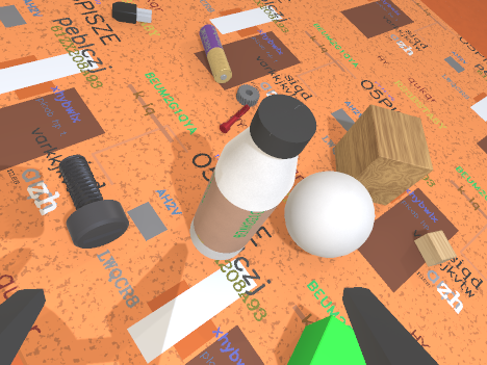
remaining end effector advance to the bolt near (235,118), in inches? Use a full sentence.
The remaining forward travel before the fingers are even with the bolt near (235,118) is 10.1 inches.
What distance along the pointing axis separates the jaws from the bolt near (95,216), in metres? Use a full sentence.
Counting only the direction the gripper points, the bolt near (95,216) is ahead of the jaw tips by 0.117 metres.
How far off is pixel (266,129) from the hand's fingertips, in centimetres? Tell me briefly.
Pixel (266,129) sits 9.0 centimetres from the gripper's fingertips.
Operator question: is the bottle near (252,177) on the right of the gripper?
Yes
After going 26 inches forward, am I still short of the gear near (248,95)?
No
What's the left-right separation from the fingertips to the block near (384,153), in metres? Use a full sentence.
The lateral shift required before the jaws line up with the block near (384,153) is 0.136 metres right.
